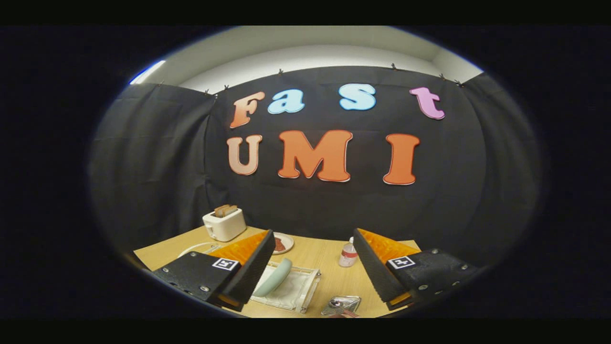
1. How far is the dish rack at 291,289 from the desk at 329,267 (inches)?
Straight line: 7.6 inches.
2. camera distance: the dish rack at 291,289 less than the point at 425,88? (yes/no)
yes
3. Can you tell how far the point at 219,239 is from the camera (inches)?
Estimated at 22.4 inches.
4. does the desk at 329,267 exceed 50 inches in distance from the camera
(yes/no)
no
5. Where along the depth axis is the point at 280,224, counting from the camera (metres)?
I'd say 0.864 metres.
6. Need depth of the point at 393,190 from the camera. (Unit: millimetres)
Roughly 656 millimetres.
